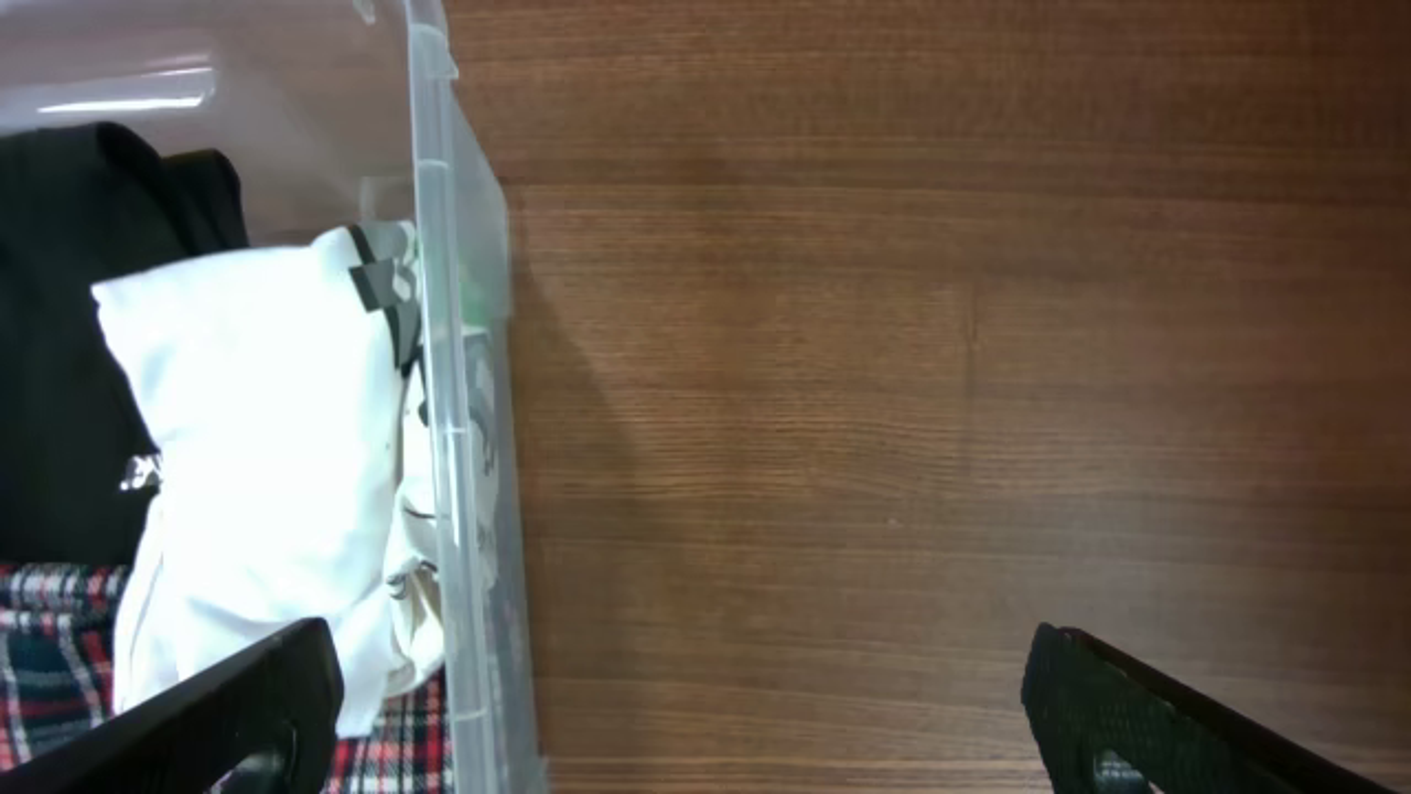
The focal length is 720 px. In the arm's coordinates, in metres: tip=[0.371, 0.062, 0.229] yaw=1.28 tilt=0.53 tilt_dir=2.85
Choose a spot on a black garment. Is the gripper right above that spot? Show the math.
Black garment: at (115, 210)
Spot straight below the gripper: (699, 524)
Offset right in the picture ≈ -0.223 m
Offset up in the picture ≈ 0.121 m
Picture right, in the arm's axes = (cos(yaw), sin(yaw)) = (cos(1.28), sin(1.28)) = (0.287, 0.958)
Picture up, in the arm's axes = (-sin(yaw), cos(yaw)) = (-0.958, 0.287)
Move = offset right × picture right + offset up × picture up = -0.223 × (0.287, 0.958) + 0.121 × (-0.958, 0.287) = (-0.180, -0.179) m
Goal = tip + move = (0.371, 0.062) + (-0.180, -0.179) = (0.191, -0.117) m
Distance to move = √((-0.180)² + (-0.179)²) = 0.254 m
Lined up (within 0.02 m)? 0.254 ≥ 0.02, so no
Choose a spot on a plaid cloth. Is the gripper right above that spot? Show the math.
Plaid cloth: at (56, 596)
Spot straight below the gripper: (699, 524)
Offset right in the picture ≈ -0.238 m
Offset up in the picture ≈ -0.024 m
Picture right, in the arm's axes = (cos(yaw), sin(yaw)) = (cos(1.28), sin(1.28)) = (0.287, 0.958)
Picture up, in the arm's axes = (-sin(yaw), cos(yaw)) = (-0.958, 0.287)
Move = offset right × picture right + offset up × picture up = -0.238 × (0.287, 0.958) + (-0.024) × (-0.958, 0.287) = (-0.045, -0.235) m
Goal = tip + move = (0.371, 0.062) + (-0.045, -0.235) = (0.326, -0.173) m
Distance to move = √((-0.045)² + (-0.235)²) = 0.239 m
Lined up (within 0.02 m)? 0.239 ≥ 0.02, so no
